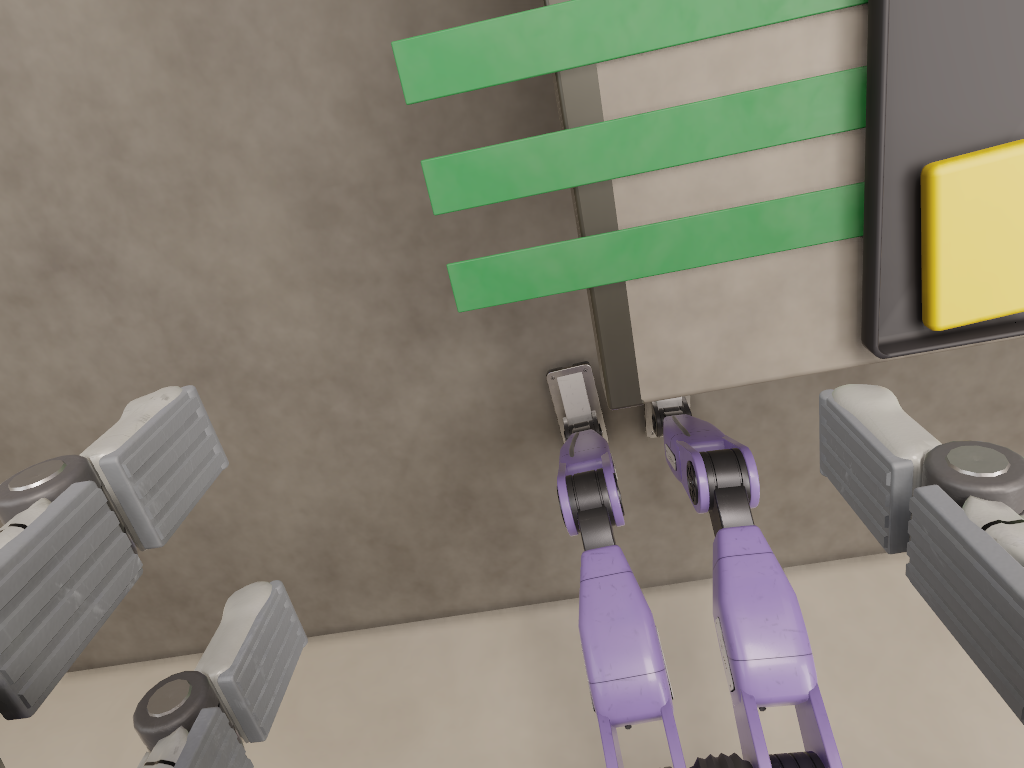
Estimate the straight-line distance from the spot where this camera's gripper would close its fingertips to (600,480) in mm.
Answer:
875

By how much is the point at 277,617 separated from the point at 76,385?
1614mm

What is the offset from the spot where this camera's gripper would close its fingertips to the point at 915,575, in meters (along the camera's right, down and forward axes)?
(0.064, 0.011, -0.040)

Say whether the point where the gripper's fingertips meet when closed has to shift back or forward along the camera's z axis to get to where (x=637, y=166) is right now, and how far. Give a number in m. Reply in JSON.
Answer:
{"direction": "forward", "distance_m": 0.377}

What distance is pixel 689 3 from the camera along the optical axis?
1.580 ft

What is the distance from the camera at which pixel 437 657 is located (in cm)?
165.7

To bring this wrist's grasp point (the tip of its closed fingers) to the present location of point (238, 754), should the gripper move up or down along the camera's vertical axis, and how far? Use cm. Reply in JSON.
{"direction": "down", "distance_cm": 5.3}

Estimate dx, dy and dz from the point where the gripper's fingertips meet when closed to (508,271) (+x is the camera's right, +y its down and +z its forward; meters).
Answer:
(-0.006, -0.116, 0.415)

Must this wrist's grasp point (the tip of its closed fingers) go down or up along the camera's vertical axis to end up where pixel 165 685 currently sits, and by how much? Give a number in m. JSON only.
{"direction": "down", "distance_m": 0.041}

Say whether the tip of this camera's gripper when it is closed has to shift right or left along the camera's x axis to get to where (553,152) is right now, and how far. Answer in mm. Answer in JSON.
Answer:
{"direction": "right", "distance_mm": 29}

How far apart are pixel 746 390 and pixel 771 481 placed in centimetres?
25.5

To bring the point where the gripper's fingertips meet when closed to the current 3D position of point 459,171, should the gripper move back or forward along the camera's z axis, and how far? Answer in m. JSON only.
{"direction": "forward", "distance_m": 0.380}

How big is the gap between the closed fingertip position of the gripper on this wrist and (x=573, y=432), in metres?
1.26

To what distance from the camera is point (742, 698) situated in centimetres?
84.0

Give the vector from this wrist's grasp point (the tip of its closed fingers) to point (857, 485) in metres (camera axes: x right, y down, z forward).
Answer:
(0.063, -0.002, -0.023)

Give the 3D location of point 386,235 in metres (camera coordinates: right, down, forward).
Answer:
(-0.250, -0.295, 1.342)

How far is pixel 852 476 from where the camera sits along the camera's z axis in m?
0.13

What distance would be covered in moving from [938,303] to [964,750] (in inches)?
42.75

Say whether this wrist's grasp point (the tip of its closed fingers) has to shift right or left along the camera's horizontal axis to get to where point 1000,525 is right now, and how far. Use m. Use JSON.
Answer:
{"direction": "right", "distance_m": 0.067}

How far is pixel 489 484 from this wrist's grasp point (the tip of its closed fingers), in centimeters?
145.9
